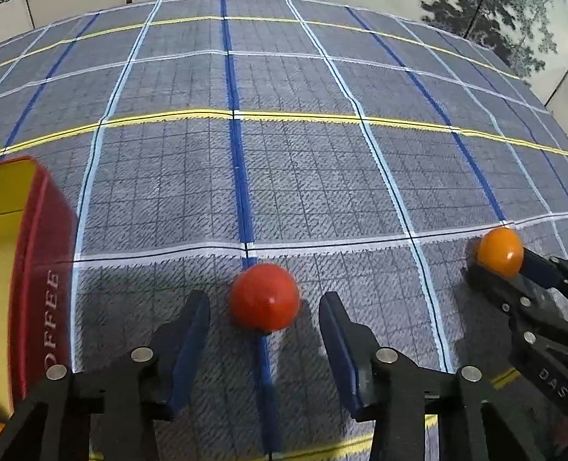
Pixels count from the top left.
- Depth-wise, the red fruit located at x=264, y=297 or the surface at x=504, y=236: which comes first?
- The red fruit located at x=264, y=297
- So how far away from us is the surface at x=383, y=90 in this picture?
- About 25.7 centimetres
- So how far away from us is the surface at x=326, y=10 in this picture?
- About 36.7 centimetres
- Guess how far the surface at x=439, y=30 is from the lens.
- About 45.1 centimetres
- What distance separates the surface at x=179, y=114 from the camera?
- About 19.9 centimetres
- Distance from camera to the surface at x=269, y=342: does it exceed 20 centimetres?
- No
